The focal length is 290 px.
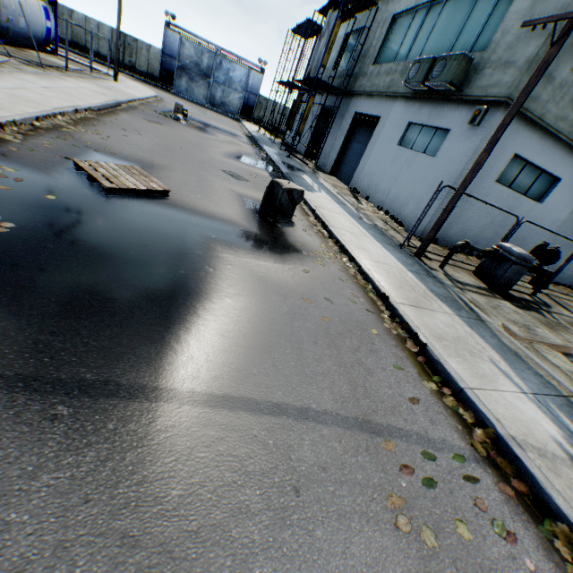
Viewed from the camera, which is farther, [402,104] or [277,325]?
[402,104]

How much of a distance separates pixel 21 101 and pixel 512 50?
14334mm

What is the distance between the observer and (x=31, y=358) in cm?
230

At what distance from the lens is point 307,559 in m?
1.87

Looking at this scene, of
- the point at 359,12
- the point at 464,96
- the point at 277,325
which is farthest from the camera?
the point at 359,12

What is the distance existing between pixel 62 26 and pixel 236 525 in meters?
46.2

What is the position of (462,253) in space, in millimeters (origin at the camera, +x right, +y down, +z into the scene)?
(7537, -1400, 12273)

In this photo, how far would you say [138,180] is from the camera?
5922 millimetres

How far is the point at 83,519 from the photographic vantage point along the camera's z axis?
1646 mm

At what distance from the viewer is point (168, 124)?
14.3 m

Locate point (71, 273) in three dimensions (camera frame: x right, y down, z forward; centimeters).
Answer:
(-244, -15, 324)

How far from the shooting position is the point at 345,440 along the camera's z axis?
8.92 feet

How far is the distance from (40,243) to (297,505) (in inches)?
157

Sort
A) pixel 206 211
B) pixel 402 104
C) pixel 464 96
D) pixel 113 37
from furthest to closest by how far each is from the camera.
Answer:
pixel 113 37, pixel 402 104, pixel 464 96, pixel 206 211

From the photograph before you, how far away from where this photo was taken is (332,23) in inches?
657

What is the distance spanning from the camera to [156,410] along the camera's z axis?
2312 mm

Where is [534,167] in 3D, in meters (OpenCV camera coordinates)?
(9.39, -4.50, 10.87)

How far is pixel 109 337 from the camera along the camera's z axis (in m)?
2.73

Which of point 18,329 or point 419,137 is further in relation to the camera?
point 419,137

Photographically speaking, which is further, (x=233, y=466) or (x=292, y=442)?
(x=292, y=442)

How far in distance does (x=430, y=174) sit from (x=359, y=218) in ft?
11.5

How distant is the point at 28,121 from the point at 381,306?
898 centimetres

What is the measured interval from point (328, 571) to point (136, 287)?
10.4ft
